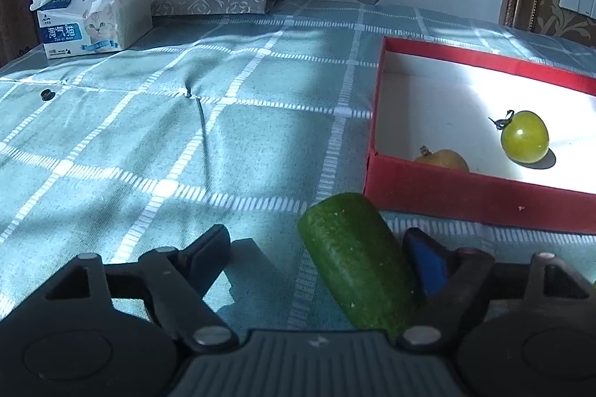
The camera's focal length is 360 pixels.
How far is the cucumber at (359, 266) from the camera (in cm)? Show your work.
Physical span: about 3.2 cm
Endpoints: (327, 287), (398, 243)
Span in the image = sqrt((398 - 327)^2 + (287 - 243)^2) = 84 px
Distance = focal length * physical span / span in the image = 360 * 3.2 / 84 = 13.7 cm
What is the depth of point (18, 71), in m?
0.328
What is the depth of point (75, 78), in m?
0.304
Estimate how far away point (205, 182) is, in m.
0.197
